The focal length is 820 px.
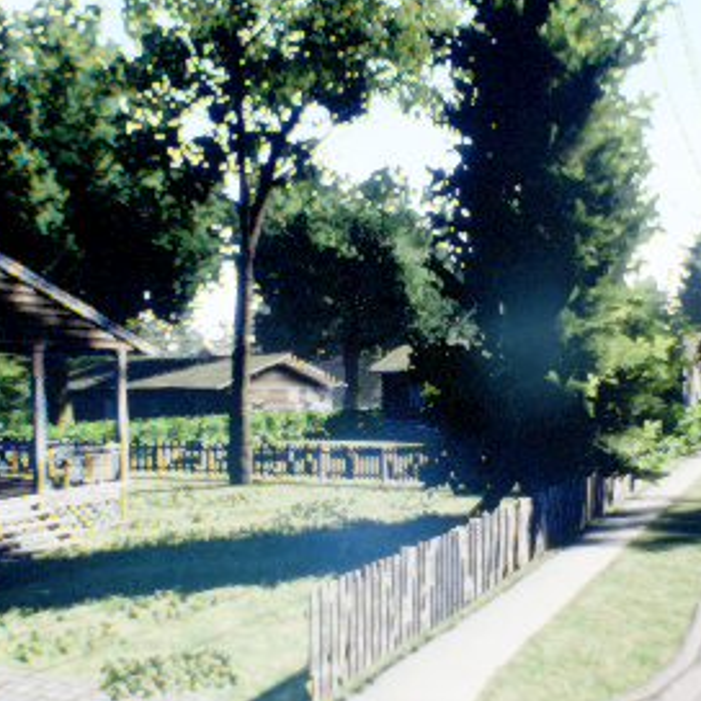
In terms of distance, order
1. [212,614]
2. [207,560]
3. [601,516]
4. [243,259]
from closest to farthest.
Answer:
[212,614] < [207,560] < [601,516] < [243,259]

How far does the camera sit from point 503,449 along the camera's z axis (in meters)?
18.0

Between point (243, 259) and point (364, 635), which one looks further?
point (243, 259)

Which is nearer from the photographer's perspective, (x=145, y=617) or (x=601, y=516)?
(x=145, y=617)

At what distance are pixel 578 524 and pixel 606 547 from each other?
2545 millimetres

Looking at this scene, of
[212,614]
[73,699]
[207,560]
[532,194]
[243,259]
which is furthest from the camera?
[243,259]

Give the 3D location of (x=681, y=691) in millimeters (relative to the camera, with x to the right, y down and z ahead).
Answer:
(3679, 3791, 8448)

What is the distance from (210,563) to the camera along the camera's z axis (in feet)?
54.3

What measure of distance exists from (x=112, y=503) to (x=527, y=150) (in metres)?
13.5

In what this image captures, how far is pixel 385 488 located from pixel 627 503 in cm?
877

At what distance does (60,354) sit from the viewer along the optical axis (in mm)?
23864

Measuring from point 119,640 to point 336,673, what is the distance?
3944 mm

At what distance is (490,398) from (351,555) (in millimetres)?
5054

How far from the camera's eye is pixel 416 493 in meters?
26.3

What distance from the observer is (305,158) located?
88.9 ft

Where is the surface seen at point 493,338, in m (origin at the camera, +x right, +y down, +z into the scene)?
(3.66, -0.24, 20.34)

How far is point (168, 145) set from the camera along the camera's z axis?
2631cm

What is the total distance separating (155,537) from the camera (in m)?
19.4

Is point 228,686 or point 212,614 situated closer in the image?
point 228,686

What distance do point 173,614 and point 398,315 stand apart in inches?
2533

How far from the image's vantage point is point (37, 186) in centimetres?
4752

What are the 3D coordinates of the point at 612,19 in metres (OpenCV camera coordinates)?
(6.21, -7.67, 19.27)

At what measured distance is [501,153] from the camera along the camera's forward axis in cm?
1974
